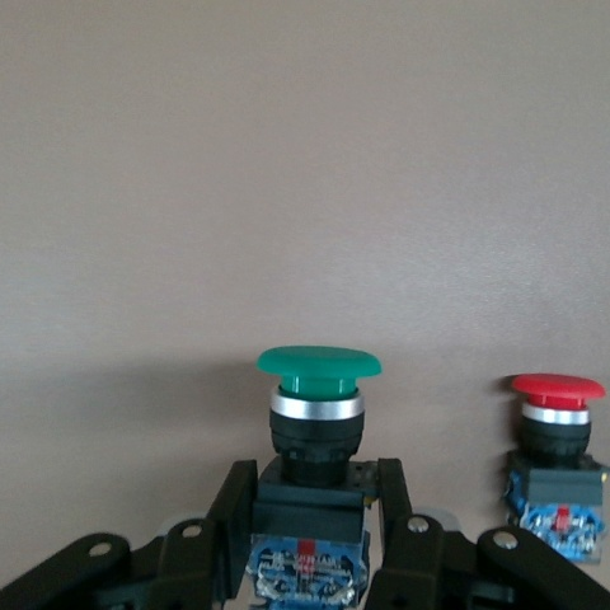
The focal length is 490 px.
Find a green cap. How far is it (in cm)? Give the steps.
Position in the image: (315, 371)
Endpoints: (275, 373), (378, 373)
Span in pixels = 378 - 275 = 103 px
Physical span ≈ 3.1 cm
Depth = focal length × physical span / span in pixels = 490 × 3.1 / 103 = 14.7 cm
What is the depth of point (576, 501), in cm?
20.7
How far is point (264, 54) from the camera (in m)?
0.248
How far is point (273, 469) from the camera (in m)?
0.152
